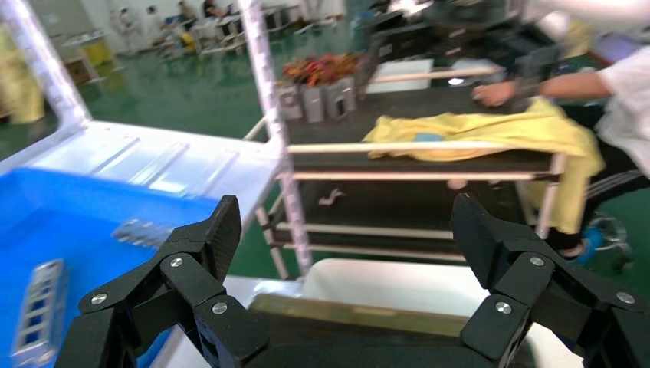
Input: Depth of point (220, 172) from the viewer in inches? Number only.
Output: 24.9
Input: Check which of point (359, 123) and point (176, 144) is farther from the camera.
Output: point (359, 123)
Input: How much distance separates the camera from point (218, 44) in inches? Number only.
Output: 224.3
